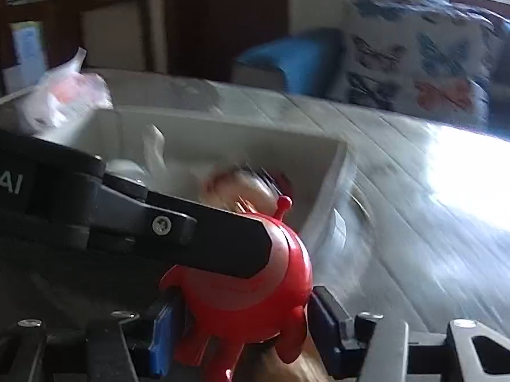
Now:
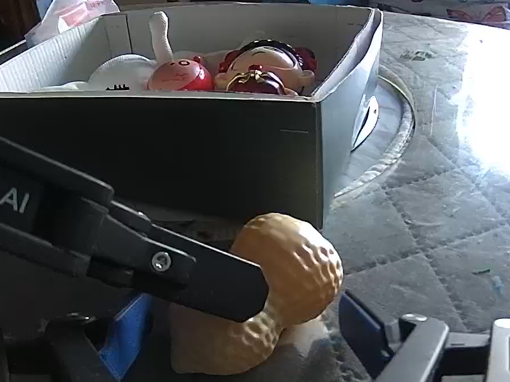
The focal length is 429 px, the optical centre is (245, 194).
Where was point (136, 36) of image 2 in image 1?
[127, 136]
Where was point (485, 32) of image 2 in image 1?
[448, 136]
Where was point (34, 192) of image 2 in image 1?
on the gripper
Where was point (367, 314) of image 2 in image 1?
on the gripper
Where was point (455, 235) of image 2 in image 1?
hidden
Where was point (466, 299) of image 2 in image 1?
out of view
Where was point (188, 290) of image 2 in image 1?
on the gripper
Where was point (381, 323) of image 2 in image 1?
on the gripper
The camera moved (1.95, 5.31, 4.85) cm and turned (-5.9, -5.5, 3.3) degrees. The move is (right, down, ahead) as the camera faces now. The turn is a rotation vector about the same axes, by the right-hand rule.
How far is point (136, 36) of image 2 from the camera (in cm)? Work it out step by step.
Match in image 1: (127, 136)
Lens distortion: too large to triangulate
Depth: about 40.2 cm
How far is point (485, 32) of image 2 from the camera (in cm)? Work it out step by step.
Match in image 1: (448, 136)
Lens distortion: too large to triangulate
Depth: about 44.8 cm
